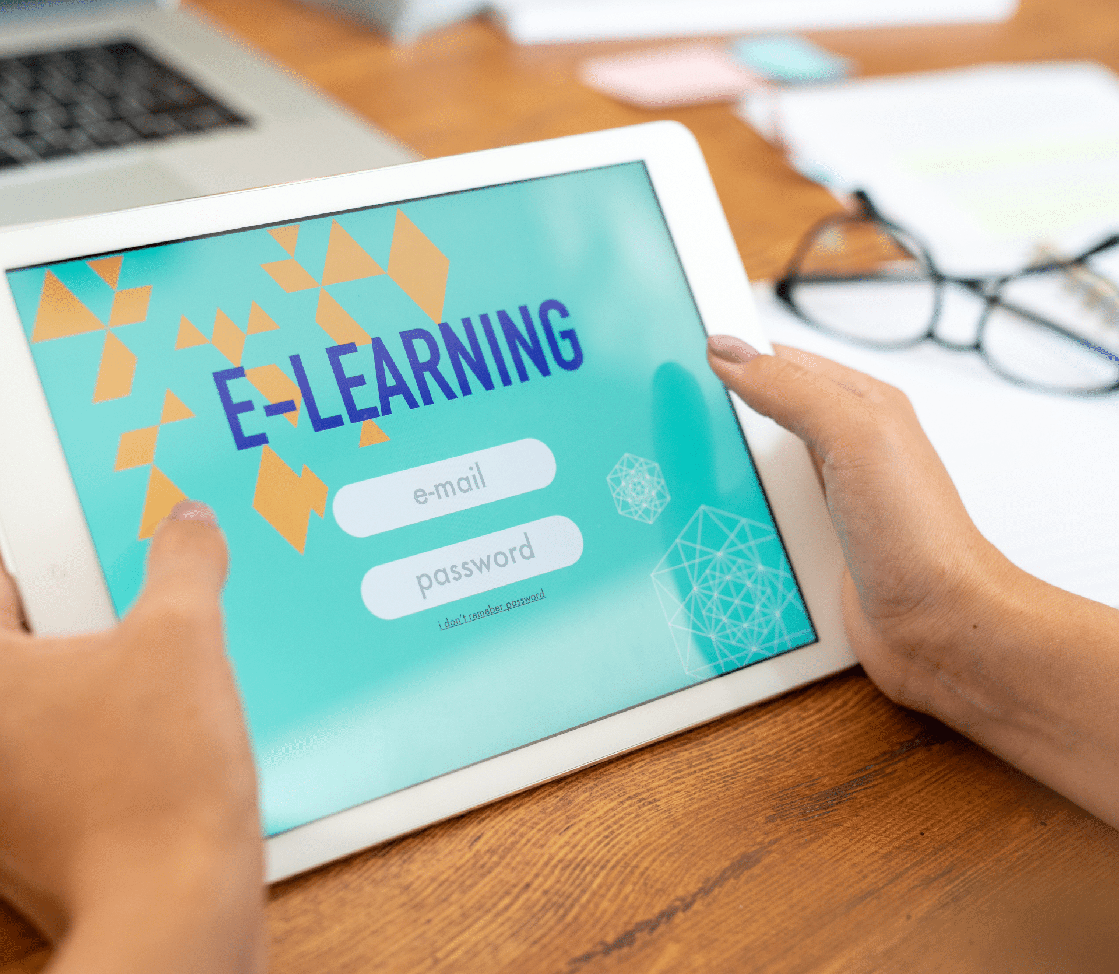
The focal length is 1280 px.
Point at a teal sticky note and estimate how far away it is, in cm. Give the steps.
Position in the image: (789, 58)
Edges: (731, 48), (851, 69)
Span in pixels = √((851 - 731)² + (69 - 48)²) = 122 px
Actual span ≈ 5.7 cm
Distance from the camera = focal length · actual span / span in pixels = 1280 · 5.7 / 122 = 59.8 cm
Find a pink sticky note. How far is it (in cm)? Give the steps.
Position in the image: (668, 75)
Edges: (581, 75), (757, 77)
Span in pixels = √((757 - 581)² + (77 - 75)²) = 176 px
Actual span ≈ 7.9 cm
Distance from the camera = focal length · actual span / span in pixels = 1280 · 7.9 / 176 = 57.5 cm
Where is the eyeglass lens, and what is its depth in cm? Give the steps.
Position in the image: (865, 283)
Edges: (799, 254), (935, 316)
Span in pixels = √((935 - 799)² + (316 - 254)²) = 149 px
Actual span ≈ 5.5 cm
Distance from the camera = focal length · actual span / span in pixels = 1280 · 5.5 / 149 = 47.2 cm
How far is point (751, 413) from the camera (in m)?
0.349
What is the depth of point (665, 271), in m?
0.350
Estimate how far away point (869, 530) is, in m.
0.331
